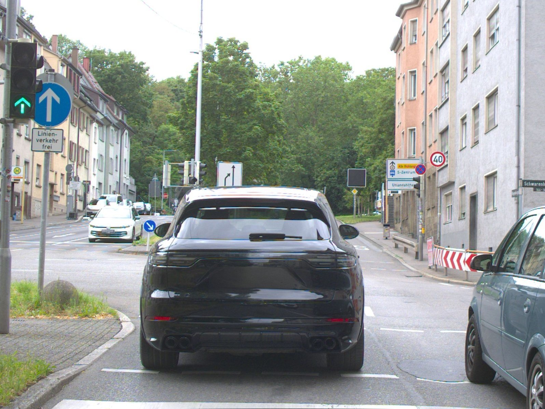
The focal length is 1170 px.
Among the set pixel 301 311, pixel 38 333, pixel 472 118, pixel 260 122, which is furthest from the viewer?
pixel 260 122

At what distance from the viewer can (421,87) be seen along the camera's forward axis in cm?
6189

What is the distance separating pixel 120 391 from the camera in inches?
362

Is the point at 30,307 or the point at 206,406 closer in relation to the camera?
the point at 206,406

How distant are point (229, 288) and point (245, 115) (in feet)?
171

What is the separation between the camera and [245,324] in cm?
929

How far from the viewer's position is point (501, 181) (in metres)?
39.2

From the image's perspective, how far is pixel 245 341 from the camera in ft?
30.6

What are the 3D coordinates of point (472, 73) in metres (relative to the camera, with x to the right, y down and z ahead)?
(7.89, -5.12, 45.91)

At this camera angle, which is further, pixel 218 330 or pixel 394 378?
pixel 394 378

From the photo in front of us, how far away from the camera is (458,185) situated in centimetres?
4904

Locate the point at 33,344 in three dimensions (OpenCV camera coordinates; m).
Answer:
(-2.41, 1.40, 11.82)

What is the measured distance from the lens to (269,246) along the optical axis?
9.46 metres

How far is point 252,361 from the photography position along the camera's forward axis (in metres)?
9.83

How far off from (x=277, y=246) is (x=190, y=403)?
146 cm

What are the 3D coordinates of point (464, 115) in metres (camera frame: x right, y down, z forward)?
(7.76, -3.59, 47.09)

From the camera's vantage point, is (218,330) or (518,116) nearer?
(218,330)

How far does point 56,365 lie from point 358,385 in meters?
2.49

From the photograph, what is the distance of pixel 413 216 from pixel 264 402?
6021cm

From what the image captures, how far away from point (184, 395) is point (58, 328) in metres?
4.54

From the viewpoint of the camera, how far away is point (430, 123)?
198 ft

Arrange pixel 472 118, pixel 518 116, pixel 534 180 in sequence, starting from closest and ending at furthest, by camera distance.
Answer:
pixel 534 180
pixel 518 116
pixel 472 118

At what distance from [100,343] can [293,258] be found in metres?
3.65
